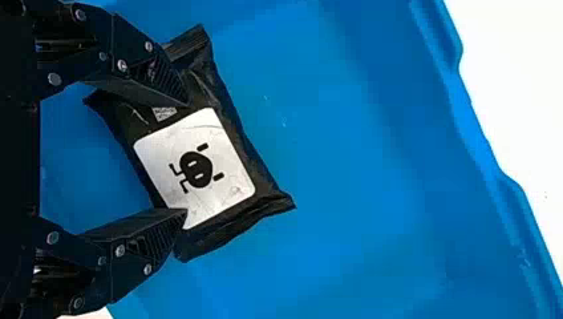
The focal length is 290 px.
1. Estimate how far point (344,105) lies from the packet located at (199,165) in the physical scene. I need it in cm.
It's about 12.2 centimetres.
2. how far away is the packet located at (199,165) from the camera in this shot
I need it in cm.
About 18.2 centimetres from the camera.
3. Which of these is closer to the viewer: point (511,96) or point (217,172)?
I'd say point (217,172).
4. what is distance of point (470,217) to the camera
I need it in cm.
Somewhere near 20.1 centimetres.
5. How far off is point (344,105) from whoever took this picture in cm?
Roughly 23.0 centimetres.
